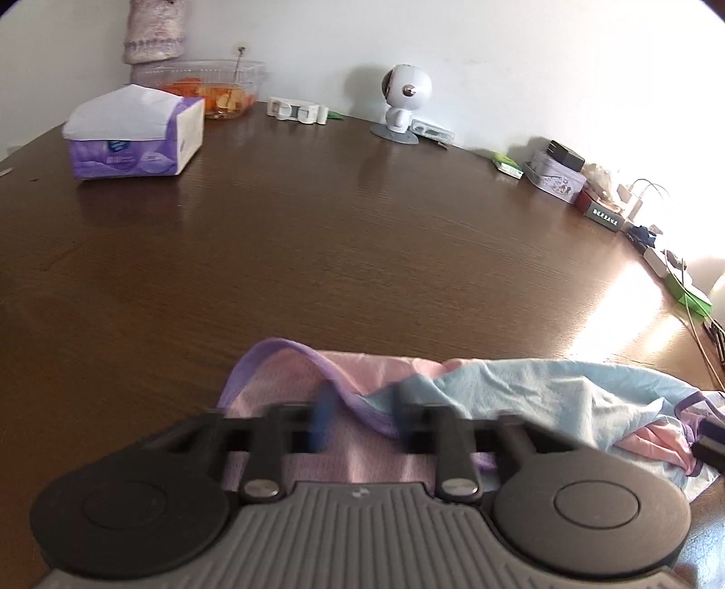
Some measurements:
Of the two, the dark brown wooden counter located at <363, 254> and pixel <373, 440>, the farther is the dark brown wooden counter located at <363, 254>.
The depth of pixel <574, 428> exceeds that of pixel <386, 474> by 2.1 cm.
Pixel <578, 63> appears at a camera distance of 41.9 cm.
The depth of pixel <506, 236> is 35.4 cm.
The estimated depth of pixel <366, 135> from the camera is 49.6 cm.
